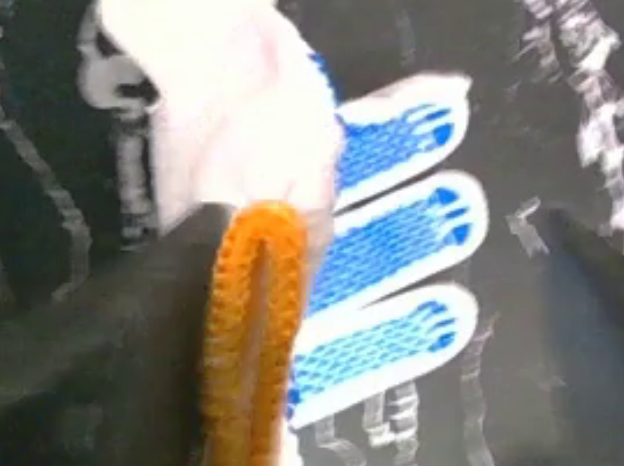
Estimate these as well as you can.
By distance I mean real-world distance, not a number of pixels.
Prompt: Report the point-to-point distance between point column 233, row 295 and point column 434, row 379.
Response: About 6.7 inches.

Prompt: Tell me which of point column 110, row 397 and point column 59, row 114 is more distant from the lens.
Response: Point column 59, row 114.

Prompt: Need to know the nearer one: point column 233, row 295 or point column 434, row 379.
Response: Point column 233, row 295.

Prompt: Taking 3 inches as the threshold, is point column 578, row 383 beyond it from the camera?
Response: Yes.

Prompt: how far away is point column 209, row 392 from the camera in this shot
Response: About 5.1 inches.

Prompt: Tell me the distance from the camera to point column 318, row 358.
Response: About 10.3 inches.

